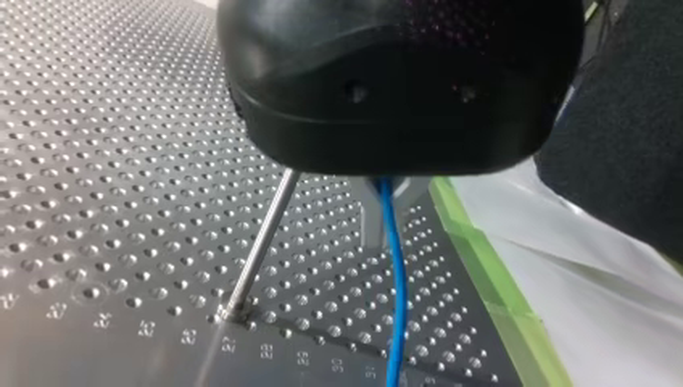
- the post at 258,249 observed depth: 24.6 cm
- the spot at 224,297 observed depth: 27.4 cm
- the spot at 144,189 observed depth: 32.4 cm
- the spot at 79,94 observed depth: 39.3 cm
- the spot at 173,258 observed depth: 28.2 cm
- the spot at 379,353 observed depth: 29.3 cm
